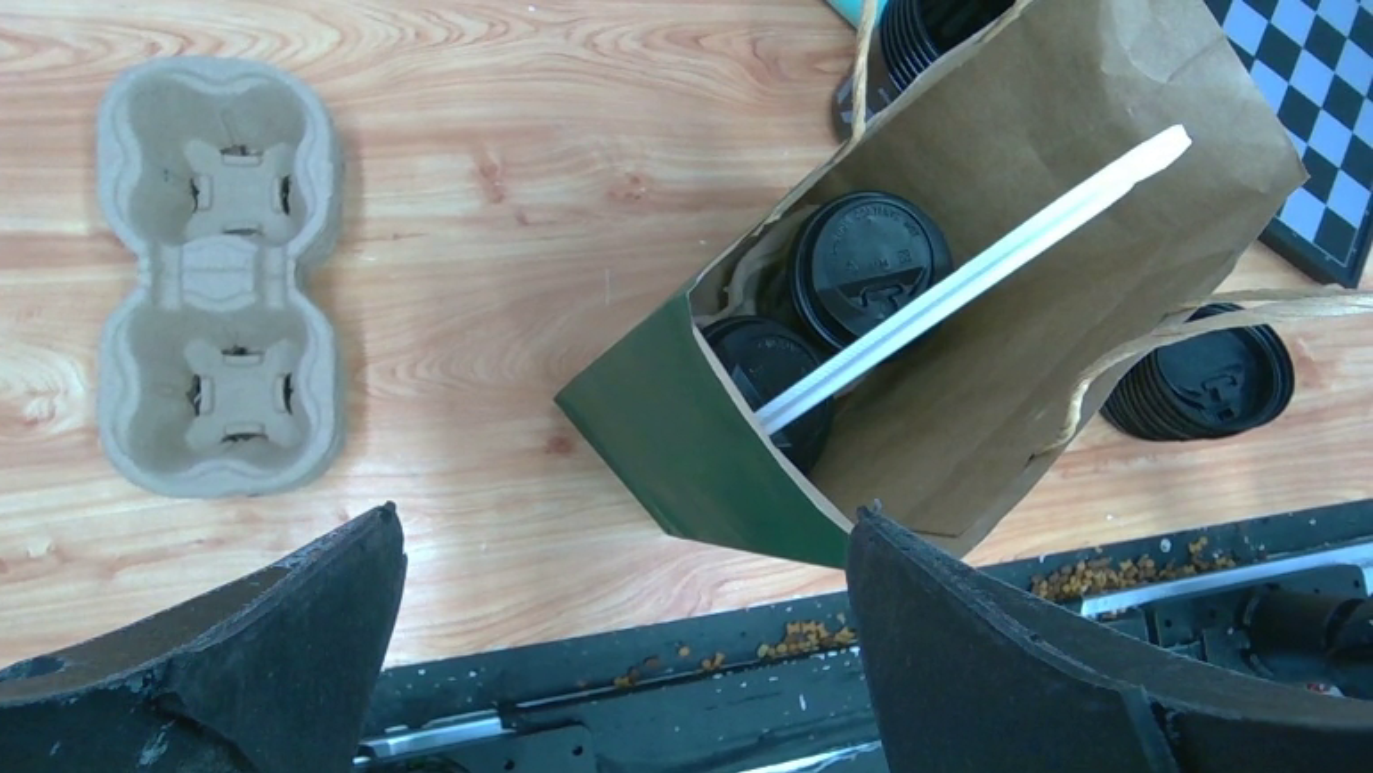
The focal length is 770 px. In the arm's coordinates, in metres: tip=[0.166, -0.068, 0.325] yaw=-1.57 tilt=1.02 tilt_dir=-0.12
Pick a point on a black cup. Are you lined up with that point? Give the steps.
Black cup: at (866, 259)
Where the gripper would land if it went straight down: (516, 521)
Gap right in the picture ≈ 0.164 m
Gap up in the picture ≈ 0.135 m
Picture right, in the arm's axes = (cos(yaw), sin(yaw)) = (cos(-1.57), sin(-1.57)) = (0.001, -1.000)
Picture up, in the arm's axes = (-sin(yaw), cos(yaw)) = (1.000, 0.001)
Move = gap right × picture right + gap up × picture up = 0.164 × (0.001, -1.000) + 0.135 × (1.000, 0.001) = (0.135, -0.164) m
New position = tip + move = (0.166, -0.068) + (0.135, -0.164) = (0.301, -0.232) m
Length of the move = √(0.135² + (-0.164)²) = 0.212 m
Lined up (within 0.02 m)? 0.212 ≥ 0.02, so no
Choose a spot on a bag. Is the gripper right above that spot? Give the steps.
Bag: at (1087, 72)
Where the gripper would land if it went straight down: (516, 521)
Gap right in the picture ≈ 0.198 m
Gap up in the picture ≈ 0.176 m
Picture right, in the arm's axes = (cos(yaw), sin(yaw)) = (cos(-1.57), sin(-1.57)) = (0.001, -1.000)
Picture up, in the arm's axes = (-sin(yaw), cos(yaw)) = (1.000, 0.001)
Move = gap right × picture right + gap up × picture up = 0.198 × (0.001, -1.000) + 0.176 × (1.000, 0.001) = (0.176, -0.198) m
New position = tip + move = (0.166, -0.068) + (0.176, -0.198) = (0.342, -0.266) m
Length of the move = √(0.176² + (-0.198)²) = 0.265 m
Lined up (within 0.02 m)? 0.265 ≥ 0.02, so no
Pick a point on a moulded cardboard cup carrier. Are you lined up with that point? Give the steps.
Moulded cardboard cup carrier: at (221, 414)
Where the gripper would land if it went straight down: (516, 521)
Gap right in the picture ≈ -0.157 m
Gap up in the picture ≈ 0.052 m
Picture right, in the arm's axes = (cos(yaw), sin(yaw)) = (cos(-1.57), sin(-1.57)) = (0.001, -1.000)
Picture up, in the arm's axes = (-sin(yaw), cos(yaw)) = (1.000, 0.001)
Move = gap right × picture right + gap up × picture up = -0.157 × (0.001, -1.000) + 0.052 × (1.000, 0.001) = (0.052, 0.157) m
New position = tip + move = (0.166, -0.068) + (0.052, 0.157) = (0.218, 0.089) m
Length of the move = √(0.052² + 0.157²) = 0.165 m
Lined up (within 0.02 m)? 0.165 ≥ 0.02, so no
